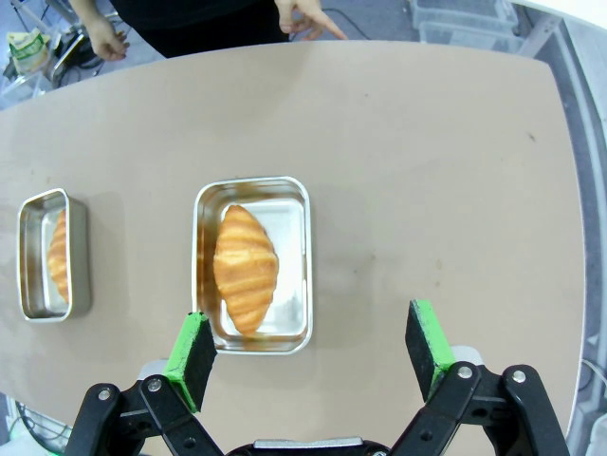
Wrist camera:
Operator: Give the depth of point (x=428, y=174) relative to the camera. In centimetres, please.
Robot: About 39.4 cm.
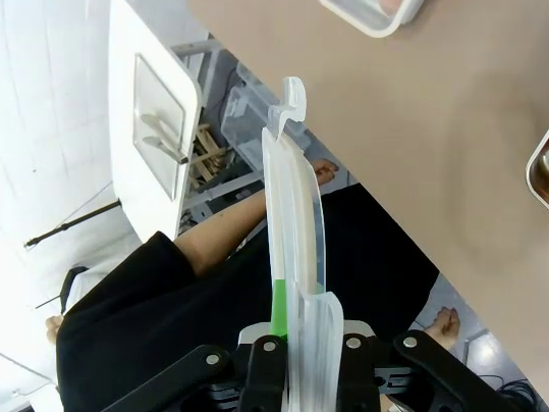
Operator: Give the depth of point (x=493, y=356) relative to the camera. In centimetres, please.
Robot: About 149.3 cm.
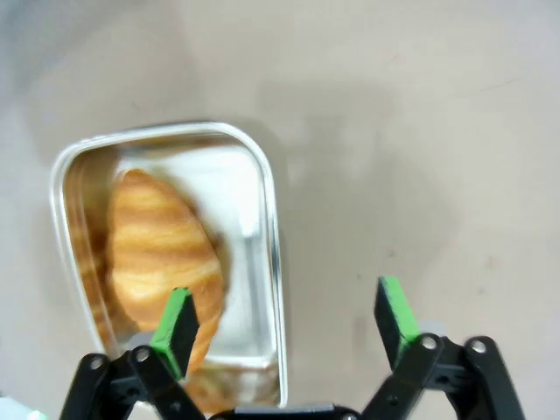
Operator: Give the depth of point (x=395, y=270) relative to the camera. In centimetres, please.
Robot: About 20.1 cm.
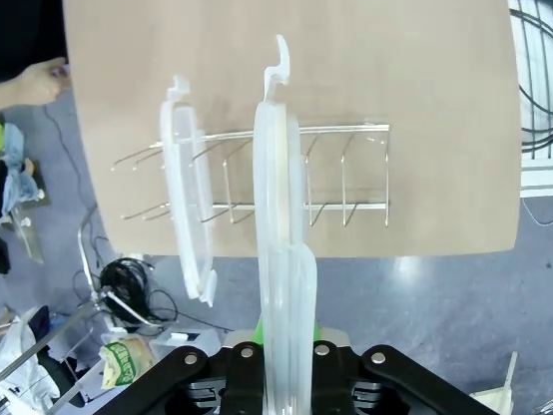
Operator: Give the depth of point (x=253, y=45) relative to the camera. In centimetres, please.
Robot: About 38.5 cm.
